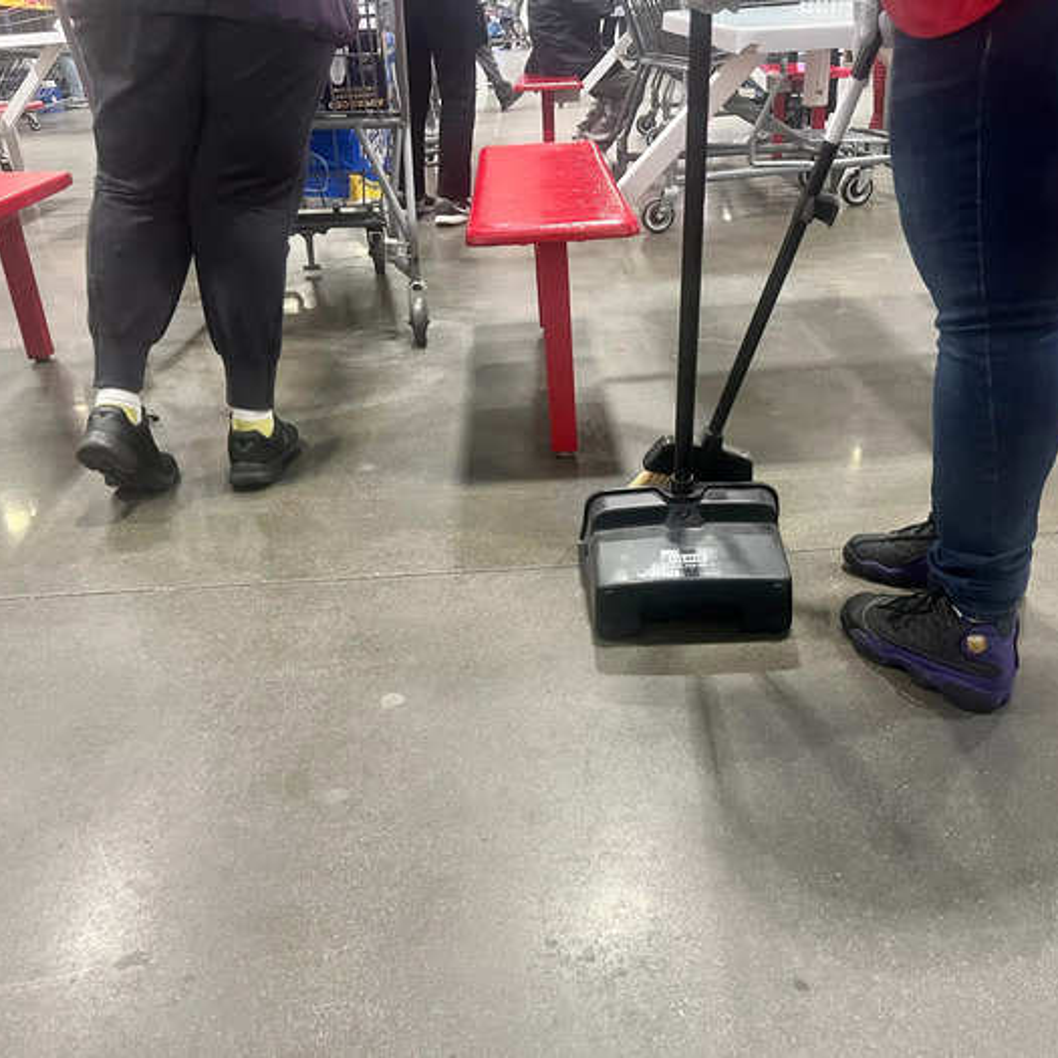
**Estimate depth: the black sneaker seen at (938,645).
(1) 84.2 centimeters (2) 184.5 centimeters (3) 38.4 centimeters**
2

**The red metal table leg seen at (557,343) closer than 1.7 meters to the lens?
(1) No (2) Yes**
1

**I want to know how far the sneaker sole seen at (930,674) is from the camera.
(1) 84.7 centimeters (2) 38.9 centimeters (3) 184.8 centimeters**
3

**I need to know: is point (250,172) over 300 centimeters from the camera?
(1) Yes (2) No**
2

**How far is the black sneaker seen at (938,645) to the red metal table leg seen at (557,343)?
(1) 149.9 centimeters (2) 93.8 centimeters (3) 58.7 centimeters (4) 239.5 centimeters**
2

